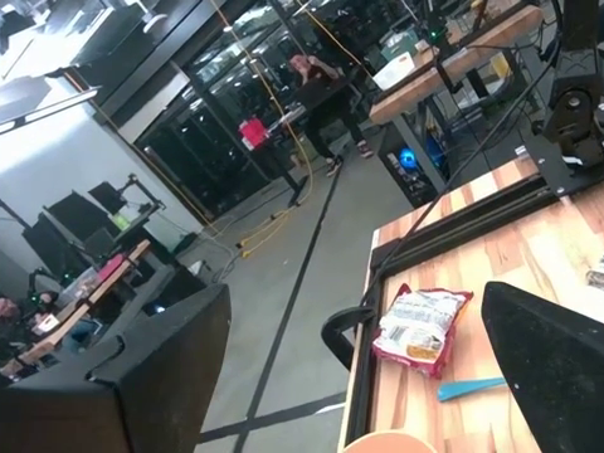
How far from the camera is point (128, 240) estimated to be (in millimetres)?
4090

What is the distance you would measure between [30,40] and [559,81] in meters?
3.975

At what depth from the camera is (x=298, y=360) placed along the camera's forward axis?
91.54 inches

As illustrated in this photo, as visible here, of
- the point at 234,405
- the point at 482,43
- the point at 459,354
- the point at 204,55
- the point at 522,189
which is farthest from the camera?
the point at 204,55

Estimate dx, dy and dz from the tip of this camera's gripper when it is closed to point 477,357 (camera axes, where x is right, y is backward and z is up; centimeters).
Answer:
(18.8, -35.2, -13.3)

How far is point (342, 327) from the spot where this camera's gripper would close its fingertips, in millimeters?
553

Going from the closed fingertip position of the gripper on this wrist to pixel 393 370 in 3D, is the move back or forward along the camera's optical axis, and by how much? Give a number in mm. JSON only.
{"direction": "forward", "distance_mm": 427}

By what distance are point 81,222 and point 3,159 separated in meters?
1.109

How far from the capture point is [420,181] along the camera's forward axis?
252.5cm

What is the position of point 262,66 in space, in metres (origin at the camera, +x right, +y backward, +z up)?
(-0.435, -4.579, 1.785)

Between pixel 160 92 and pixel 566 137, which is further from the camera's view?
pixel 160 92

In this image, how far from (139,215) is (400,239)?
4.040 meters

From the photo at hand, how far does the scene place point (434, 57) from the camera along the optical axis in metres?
1.808

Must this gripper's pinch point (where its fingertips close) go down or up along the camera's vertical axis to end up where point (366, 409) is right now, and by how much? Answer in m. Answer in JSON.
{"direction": "down", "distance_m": 0.213}

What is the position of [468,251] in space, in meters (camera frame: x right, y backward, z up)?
(0.263, -0.628, -0.039)

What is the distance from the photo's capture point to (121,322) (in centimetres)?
334.8

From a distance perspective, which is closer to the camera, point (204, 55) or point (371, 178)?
point (371, 178)

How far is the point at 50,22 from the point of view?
11.047 ft

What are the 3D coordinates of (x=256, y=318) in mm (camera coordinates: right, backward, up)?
(-344, -3116, -703)

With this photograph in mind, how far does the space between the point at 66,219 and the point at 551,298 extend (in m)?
3.992

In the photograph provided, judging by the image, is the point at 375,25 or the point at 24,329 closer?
the point at 24,329

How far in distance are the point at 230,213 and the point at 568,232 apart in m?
5.247

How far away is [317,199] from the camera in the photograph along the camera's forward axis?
173.90 inches

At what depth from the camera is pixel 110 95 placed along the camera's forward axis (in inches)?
197.49

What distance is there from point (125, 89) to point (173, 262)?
236.4cm

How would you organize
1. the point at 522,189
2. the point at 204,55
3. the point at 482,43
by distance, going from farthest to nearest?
the point at 204,55 > the point at 482,43 > the point at 522,189

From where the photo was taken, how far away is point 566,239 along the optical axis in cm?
51.0
